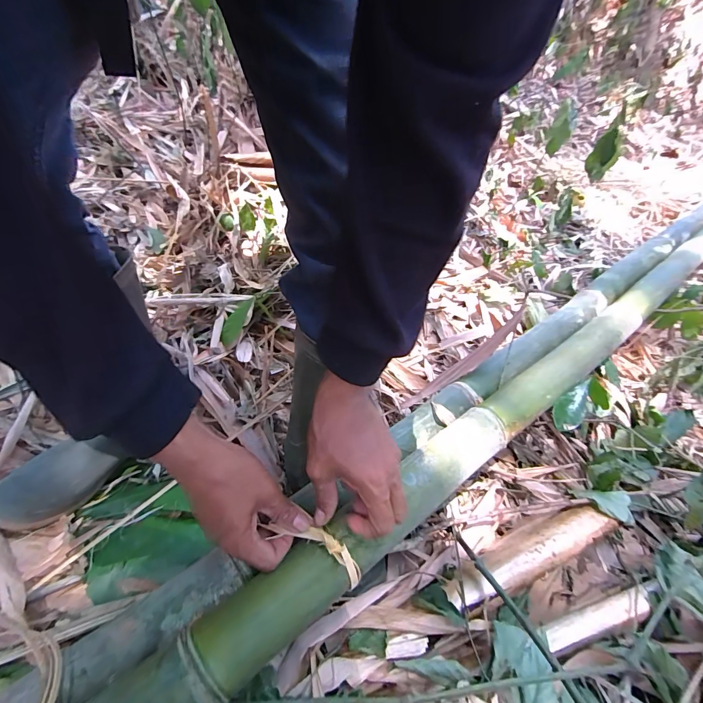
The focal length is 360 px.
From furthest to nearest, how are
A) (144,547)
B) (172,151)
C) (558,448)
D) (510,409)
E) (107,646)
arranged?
(172,151) > (558,448) > (510,409) > (144,547) > (107,646)

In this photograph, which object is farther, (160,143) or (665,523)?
(160,143)

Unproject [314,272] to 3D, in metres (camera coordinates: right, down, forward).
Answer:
(-0.039, -0.083, 0.381)

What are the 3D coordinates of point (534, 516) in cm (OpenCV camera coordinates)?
(25.5, 23.0, 50.7)

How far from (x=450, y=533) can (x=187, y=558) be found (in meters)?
0.337

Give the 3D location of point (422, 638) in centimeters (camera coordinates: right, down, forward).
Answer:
(7.3, 29.3, 37.3)

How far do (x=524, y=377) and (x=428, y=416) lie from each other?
15.5 centimetres

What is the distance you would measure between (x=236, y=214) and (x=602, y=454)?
82.9 cm

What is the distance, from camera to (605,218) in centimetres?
142.5

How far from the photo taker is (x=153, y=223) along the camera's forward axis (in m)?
0.795

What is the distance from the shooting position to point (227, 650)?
27.9 cm

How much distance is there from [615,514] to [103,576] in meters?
0.599

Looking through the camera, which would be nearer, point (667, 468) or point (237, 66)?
point (667, 468)

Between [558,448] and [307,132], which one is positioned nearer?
[307,132]

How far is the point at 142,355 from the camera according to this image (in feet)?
0.836

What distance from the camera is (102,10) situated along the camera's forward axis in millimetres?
289

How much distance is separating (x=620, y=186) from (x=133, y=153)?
184.4 cm

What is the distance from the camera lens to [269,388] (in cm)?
65.0

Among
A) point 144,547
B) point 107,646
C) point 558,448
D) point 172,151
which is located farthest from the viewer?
point 172,151

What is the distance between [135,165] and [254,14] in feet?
2.508

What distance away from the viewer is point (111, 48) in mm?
304

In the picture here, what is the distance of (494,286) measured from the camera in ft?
2.755

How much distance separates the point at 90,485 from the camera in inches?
19.03
